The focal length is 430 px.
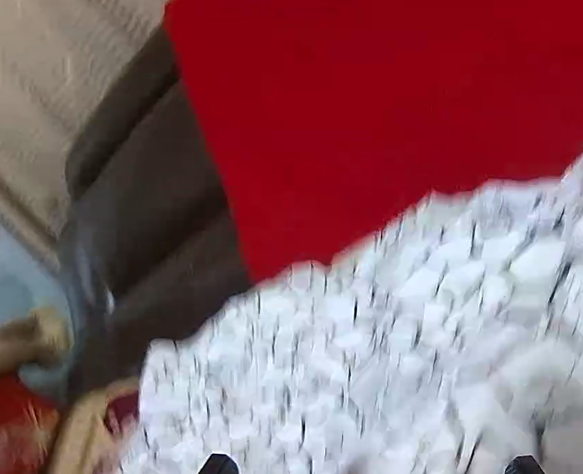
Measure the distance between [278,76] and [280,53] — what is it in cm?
3.0

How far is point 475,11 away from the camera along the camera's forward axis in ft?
1.193

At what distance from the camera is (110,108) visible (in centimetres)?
72.4

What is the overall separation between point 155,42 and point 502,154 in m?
0.567

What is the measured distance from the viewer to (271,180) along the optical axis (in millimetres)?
489

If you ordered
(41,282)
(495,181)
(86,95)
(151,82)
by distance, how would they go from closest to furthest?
(495,181)
(151,82)
(86,95)
(41,282)

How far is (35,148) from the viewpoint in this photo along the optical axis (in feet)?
3.260

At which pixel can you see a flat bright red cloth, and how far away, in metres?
[499, 25], 0.351 metres

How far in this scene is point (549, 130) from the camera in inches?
13.07

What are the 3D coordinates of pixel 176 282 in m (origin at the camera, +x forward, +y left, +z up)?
(0.665, 0.183, -0.066)

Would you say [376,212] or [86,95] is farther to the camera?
[86,95]

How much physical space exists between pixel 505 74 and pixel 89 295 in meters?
0.869

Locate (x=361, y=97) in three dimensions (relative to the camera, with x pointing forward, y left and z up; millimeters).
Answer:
(432, -68, 150)

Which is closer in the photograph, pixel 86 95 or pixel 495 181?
pixel 495 181

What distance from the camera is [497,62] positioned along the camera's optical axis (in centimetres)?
35.6

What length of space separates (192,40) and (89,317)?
637 mm

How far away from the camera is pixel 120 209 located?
0.728 metres

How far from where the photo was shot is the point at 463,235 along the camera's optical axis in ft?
0.806
